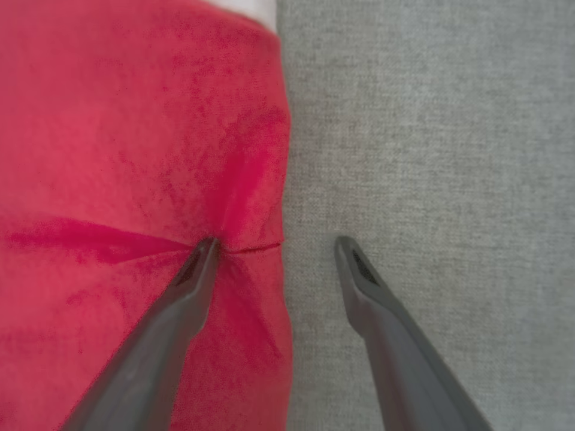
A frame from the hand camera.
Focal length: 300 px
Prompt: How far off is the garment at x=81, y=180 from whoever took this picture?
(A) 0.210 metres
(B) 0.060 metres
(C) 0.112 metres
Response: C

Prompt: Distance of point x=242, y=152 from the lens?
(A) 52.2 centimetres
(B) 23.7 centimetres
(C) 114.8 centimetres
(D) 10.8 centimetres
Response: D

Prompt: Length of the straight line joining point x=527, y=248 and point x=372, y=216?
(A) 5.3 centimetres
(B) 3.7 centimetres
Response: A

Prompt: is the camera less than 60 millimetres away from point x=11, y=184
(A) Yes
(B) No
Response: B

